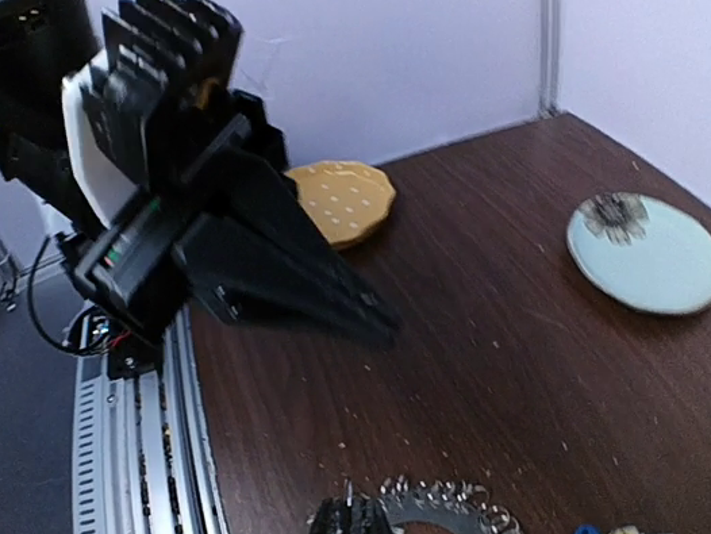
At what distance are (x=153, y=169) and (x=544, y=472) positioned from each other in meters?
0.354

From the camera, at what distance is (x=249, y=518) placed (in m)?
0.333

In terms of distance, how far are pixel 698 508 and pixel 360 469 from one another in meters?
0.292

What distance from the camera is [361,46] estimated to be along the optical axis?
2.096 ft

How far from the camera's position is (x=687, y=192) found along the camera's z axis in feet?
1.793

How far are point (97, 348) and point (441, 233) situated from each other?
1.449 feet

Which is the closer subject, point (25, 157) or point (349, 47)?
point (25, 157)

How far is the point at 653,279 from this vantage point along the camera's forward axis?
1.429 ft

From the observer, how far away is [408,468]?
34.9 cm

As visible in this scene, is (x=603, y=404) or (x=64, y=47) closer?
(x=64, y=47)

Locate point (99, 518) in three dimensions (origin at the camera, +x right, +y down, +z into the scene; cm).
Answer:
(-23.5, 23.1, 33.3)

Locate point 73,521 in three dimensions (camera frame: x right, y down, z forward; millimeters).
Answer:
(-265, 240, 330)

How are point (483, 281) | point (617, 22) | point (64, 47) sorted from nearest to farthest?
1. point (64, 47)
2. point (483, 281)
3. point (617, 22)

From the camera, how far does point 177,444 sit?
15.38 inches

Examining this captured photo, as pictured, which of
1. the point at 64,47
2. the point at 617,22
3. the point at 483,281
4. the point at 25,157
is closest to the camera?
the point at 64,47

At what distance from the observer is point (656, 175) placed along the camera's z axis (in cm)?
58.4

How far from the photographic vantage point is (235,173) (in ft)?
0.504

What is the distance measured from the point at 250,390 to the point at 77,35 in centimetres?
35.8

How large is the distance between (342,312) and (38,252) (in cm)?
69.9

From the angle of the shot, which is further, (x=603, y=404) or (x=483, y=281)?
(x=483, y=281)

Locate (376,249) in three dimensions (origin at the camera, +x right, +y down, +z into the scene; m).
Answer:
(0.025, -0.021, 0.548)

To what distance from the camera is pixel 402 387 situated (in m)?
0.407

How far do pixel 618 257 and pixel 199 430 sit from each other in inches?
19.05
